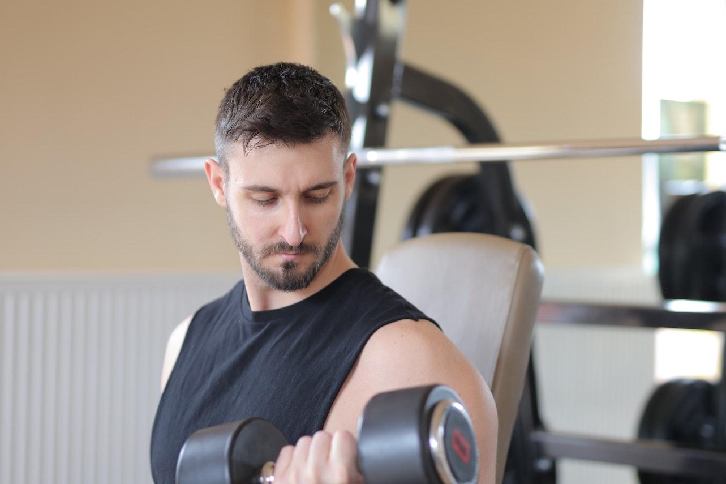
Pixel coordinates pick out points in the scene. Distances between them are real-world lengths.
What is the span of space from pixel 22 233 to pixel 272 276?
1.60m

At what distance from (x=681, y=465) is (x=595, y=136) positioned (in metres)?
2.10

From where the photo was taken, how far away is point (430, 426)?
0.81m

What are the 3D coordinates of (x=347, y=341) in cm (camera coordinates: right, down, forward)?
(-2, 11, 118)

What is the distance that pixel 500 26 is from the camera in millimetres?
3720

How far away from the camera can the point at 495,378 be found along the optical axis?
4.50ft

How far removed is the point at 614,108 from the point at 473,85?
29.9 inches

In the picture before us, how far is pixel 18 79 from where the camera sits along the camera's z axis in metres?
2.61

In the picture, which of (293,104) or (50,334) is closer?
(293,104)

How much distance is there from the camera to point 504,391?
1.37 metres

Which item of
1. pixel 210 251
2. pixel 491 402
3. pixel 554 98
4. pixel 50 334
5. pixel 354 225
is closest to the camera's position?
pixel 491 402

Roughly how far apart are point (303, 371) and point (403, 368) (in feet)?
0.46

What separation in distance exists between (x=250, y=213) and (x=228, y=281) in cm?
178

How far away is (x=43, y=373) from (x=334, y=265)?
1.47 meters

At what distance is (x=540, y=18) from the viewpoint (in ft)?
12.6

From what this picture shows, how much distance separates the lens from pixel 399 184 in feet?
11.3

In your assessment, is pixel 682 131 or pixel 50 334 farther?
pixel 682 131

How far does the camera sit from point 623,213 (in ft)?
13.7

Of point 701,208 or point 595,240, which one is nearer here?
point 701,208

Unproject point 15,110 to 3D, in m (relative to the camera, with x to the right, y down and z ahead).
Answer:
(-0.84, -0.32, 2.60)

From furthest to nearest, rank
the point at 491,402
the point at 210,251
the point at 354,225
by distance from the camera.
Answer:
1. the point at 210,251
2. the point at 354,225
3. the point at 491,402

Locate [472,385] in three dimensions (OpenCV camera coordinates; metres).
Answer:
(0.11, 0.15, 1.11)

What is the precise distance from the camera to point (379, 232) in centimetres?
342
